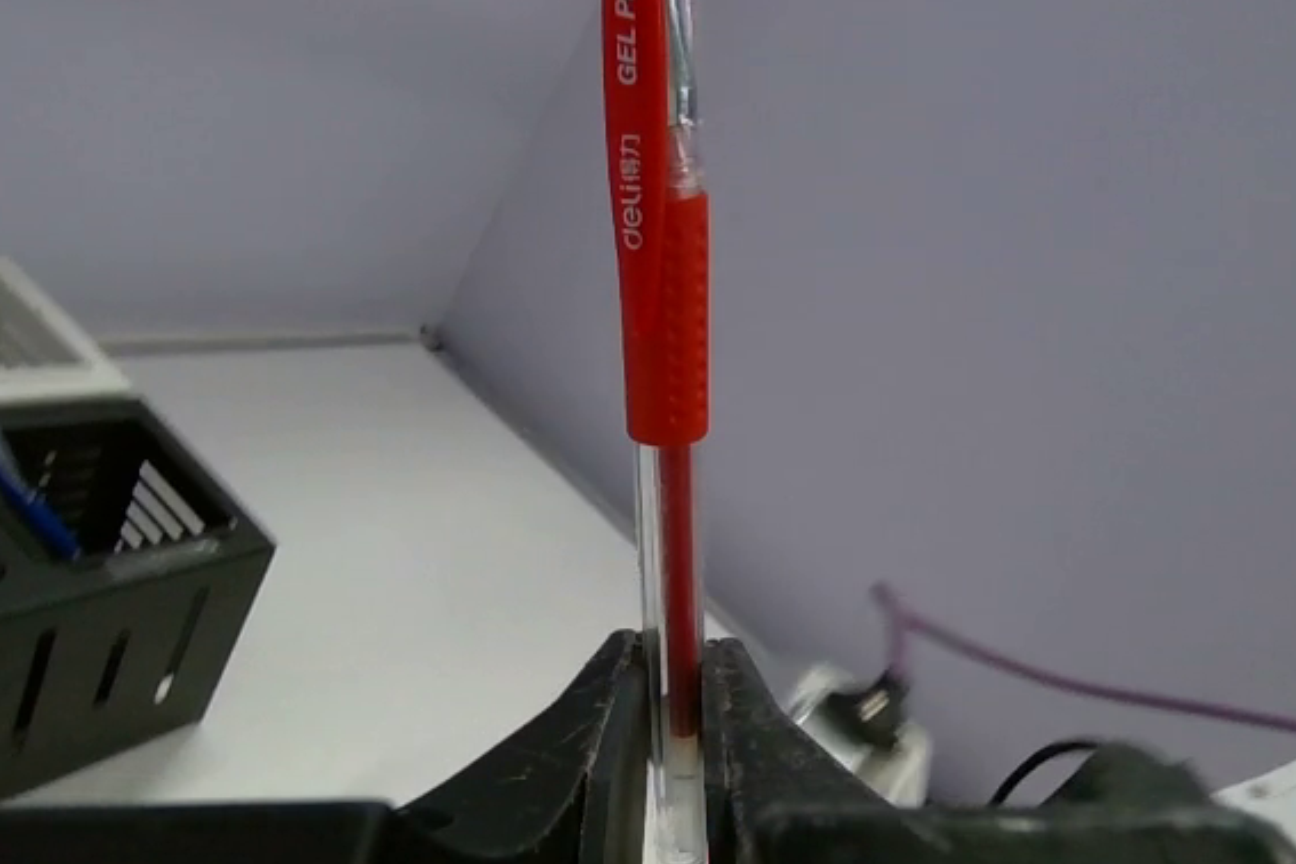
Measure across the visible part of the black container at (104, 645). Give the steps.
Real size ≈ 16.3 cm
Opposite edges: (124, 398), (124, 748)
Size in the image = 748 - 398 = 350 px
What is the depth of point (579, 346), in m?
0.881
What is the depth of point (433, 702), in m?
0.555
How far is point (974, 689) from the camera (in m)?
0.785
